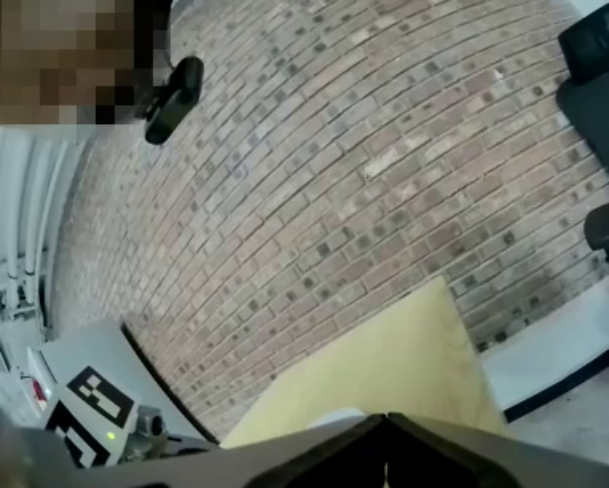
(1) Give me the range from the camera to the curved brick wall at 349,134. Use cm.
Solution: Depth: 75.7 centimeters.
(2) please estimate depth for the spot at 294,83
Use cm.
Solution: 82.0 centimeters from the camera.
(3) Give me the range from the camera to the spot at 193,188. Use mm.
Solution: Looks like 1039 millimeters.
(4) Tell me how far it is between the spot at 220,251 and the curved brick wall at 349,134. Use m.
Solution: About 0.651 meters.
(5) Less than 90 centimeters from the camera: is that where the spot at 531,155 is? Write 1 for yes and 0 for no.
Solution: 1
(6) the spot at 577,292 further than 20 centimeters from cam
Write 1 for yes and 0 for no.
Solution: 1
